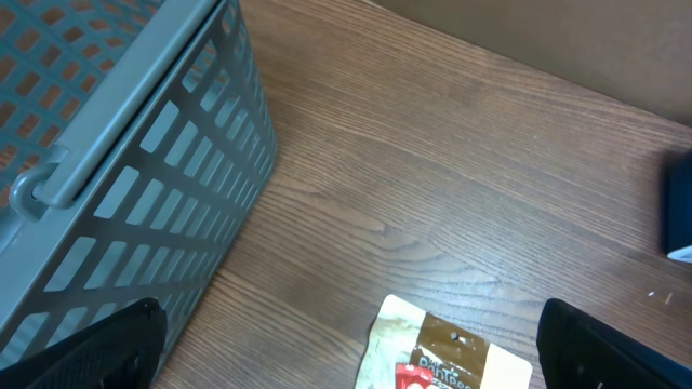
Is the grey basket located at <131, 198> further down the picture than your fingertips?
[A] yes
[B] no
[B]
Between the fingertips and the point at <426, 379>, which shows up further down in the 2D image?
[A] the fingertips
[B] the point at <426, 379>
[B]
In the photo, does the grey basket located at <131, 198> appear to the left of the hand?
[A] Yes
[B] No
[A]
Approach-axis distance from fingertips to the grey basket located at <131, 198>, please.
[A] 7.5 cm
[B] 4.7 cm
[A]
